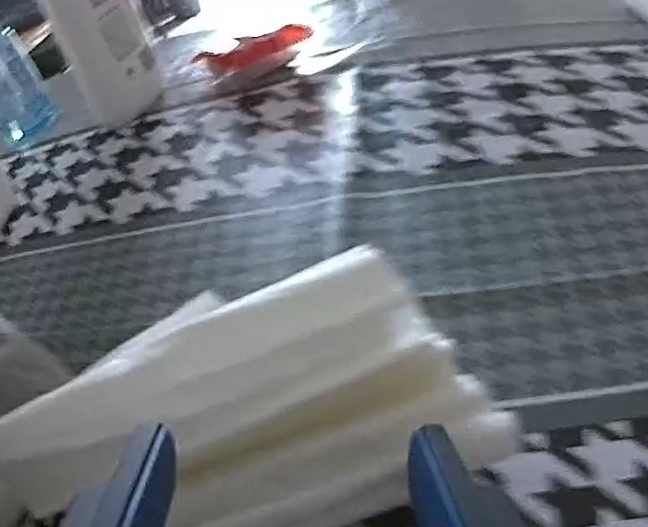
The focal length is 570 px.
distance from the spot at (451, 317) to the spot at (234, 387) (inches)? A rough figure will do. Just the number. 3
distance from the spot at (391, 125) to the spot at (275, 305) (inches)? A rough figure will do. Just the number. 6
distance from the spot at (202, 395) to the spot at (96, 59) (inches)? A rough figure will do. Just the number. 11
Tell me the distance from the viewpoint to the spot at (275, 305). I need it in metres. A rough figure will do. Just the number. 0.14
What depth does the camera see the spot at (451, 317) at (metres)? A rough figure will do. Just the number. 0.18
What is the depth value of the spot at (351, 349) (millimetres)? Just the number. 137
